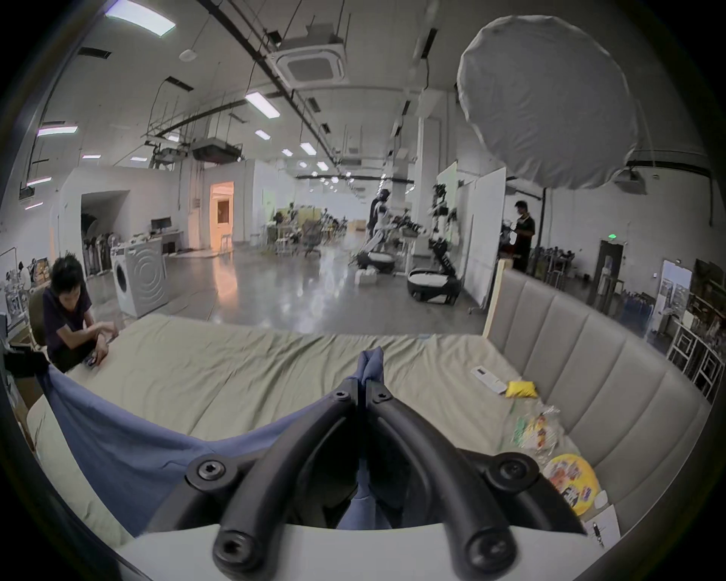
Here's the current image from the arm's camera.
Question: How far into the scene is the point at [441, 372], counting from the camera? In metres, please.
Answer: 0.715 metres.

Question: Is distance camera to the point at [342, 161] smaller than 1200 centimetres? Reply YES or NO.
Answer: YES.

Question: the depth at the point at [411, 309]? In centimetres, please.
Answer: 252.5 centimetres.

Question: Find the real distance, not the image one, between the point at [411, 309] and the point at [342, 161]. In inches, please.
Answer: 250.4 inches.

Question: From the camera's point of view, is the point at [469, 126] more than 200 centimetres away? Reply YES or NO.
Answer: YES.

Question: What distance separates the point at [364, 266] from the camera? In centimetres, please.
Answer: 390.6 centimetres.

